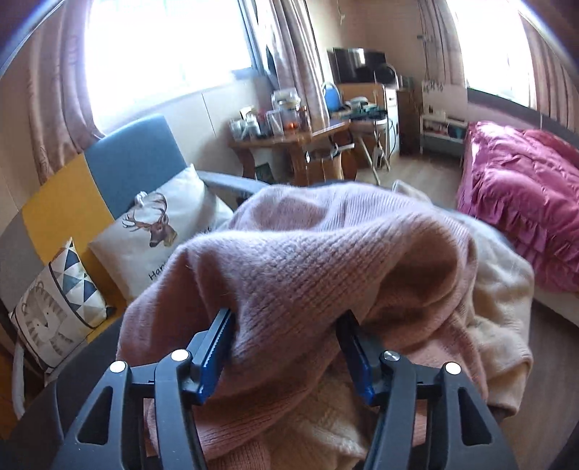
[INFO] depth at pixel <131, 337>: 165 millimetres.
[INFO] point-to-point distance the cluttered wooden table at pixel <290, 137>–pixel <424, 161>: 1665 millimetres.
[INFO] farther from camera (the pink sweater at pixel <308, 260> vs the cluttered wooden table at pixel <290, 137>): The cluttered wooden table.
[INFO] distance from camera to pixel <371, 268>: 89 millimetres.
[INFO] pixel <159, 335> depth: 143 millimetres.
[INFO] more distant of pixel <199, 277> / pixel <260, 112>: Pixel <260, 112>.
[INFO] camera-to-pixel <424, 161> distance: 1785 millimetres.
